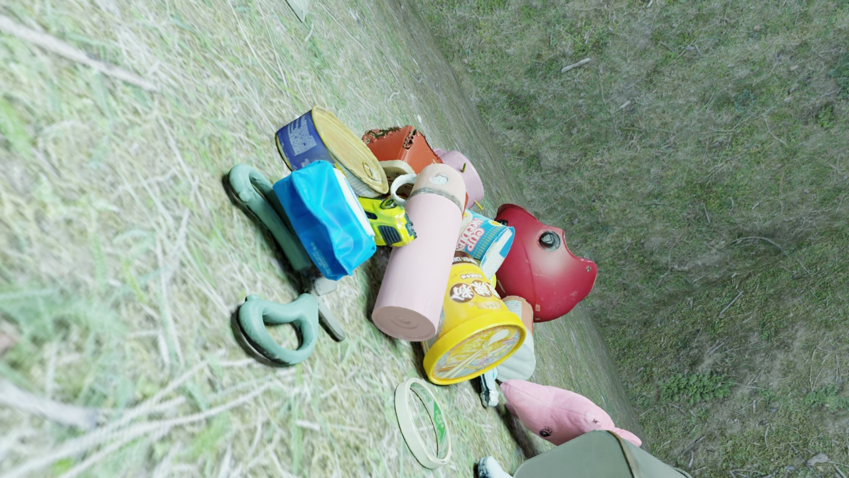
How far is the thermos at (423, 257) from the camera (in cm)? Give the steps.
Edges: (450, 166), (398, 338)
True size across the line of sight ≈ 19.1 cm
Size in the image = √((450 - 398)² + (338 - 166)²) = 180 px
Focal length ≈ 610 px
Depth = focal length × true size / size in the image = 610 × 19.1 / 180 = 64.7 cm
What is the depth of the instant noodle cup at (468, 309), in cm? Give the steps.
Edges: (453, 257), (520, 346)
True size across the line of sight ≈ 12.5 cm
Size in the image = √((520 - 453)² + (346 - 257)²) = 111 px
Depth = focal length × true size / size in the image = 610 × 12.5 / 111 = 68.7 cm
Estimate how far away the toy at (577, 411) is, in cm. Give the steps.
Edges: (503, 395), (642, 441)
True size across the line of sight ≈ 19.7 cm
Size in the image = √((642 - 503)² + (441 - 395)²) = 146 px
Depth = focal length × true size / size in the image = 610 × 19.7 / 146 = 82.3 cm
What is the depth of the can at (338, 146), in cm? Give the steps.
Edges: (275, 136), (386, 176)
True size across the line of sight ≈ 12.6 cm
Size in the image = √((386 - 275)² + (176 - 136)²) = 118 px
Depth = focal length × true size / size in the image = 610 × 12.6 / 118 = 65.1 cm
